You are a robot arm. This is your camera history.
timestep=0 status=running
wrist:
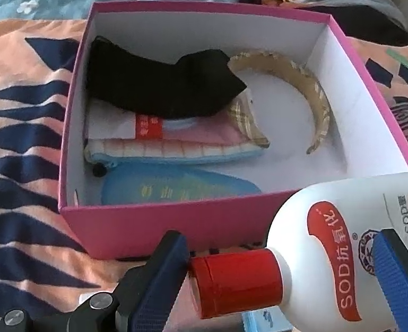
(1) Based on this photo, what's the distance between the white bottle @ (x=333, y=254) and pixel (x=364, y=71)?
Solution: Roughly 27.8 centimeters.
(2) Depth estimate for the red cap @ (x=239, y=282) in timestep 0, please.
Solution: Roughly 10.7 centimeters.
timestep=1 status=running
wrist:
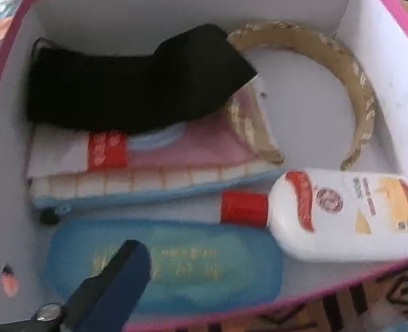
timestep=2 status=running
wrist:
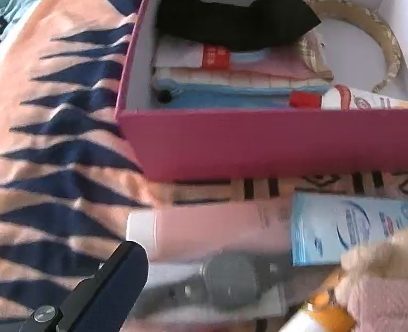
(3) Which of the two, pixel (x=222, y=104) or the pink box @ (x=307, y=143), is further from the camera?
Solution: Pixel (x=222, y=104).
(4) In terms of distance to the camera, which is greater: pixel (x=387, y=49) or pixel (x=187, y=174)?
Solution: Pixel (x=387, y=49).
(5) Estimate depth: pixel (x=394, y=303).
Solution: Roughly 16.4 centimeters.
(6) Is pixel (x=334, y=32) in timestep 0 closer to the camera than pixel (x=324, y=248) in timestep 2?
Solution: No.
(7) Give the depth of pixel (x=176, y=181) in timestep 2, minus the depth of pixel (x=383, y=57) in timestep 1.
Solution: 7.0 centimeters.
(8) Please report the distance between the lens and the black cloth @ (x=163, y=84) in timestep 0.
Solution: Roughly 33.8 centimeters.
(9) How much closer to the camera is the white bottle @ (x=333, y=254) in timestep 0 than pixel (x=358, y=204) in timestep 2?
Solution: 14.3 centimeters.
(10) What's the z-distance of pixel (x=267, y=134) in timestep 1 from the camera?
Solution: Roughly 24.8 centimeters.
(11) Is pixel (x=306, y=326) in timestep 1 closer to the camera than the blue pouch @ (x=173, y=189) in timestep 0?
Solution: Yes.
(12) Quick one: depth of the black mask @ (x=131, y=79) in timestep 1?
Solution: Roughly 23.4 centimeters.
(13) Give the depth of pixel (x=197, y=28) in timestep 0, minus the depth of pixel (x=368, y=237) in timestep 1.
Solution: 17.9 centimeters.
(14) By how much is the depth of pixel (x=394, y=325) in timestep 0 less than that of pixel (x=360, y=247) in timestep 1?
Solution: 7.5 centimeters.
